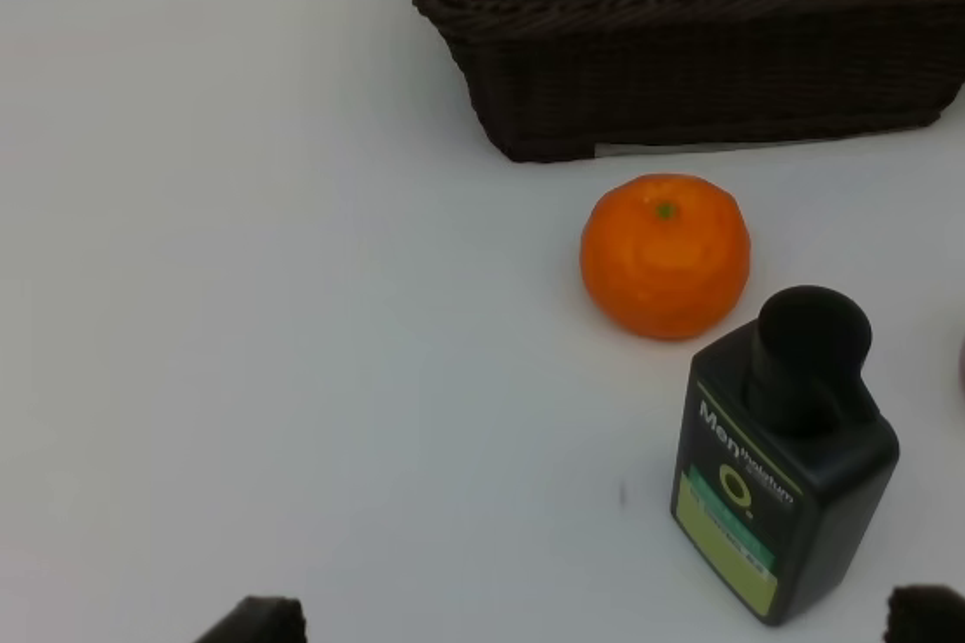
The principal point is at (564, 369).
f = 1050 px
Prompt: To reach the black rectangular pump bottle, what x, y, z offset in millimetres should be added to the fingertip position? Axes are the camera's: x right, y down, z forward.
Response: [63, -6, 191]

